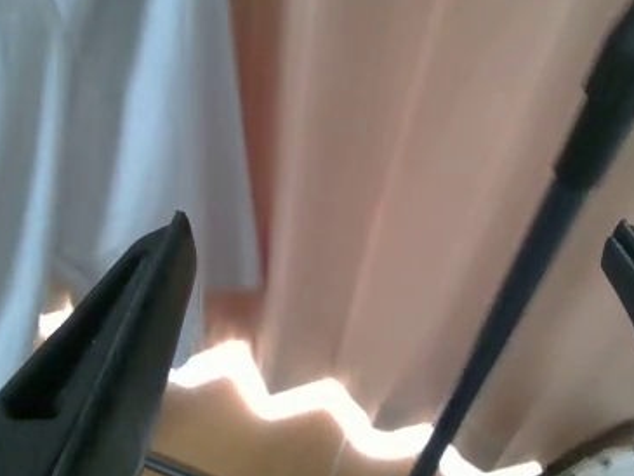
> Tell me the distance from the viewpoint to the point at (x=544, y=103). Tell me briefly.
The depth is 505 mm.
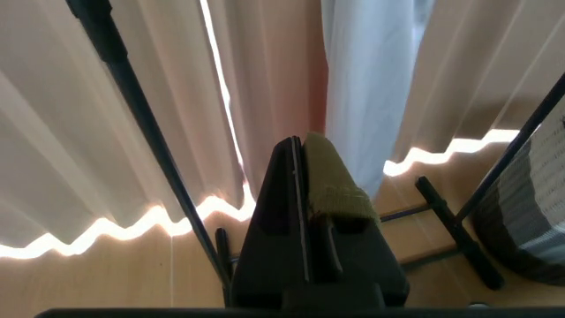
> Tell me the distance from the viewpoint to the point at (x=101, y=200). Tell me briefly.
The depth is 778 mm.
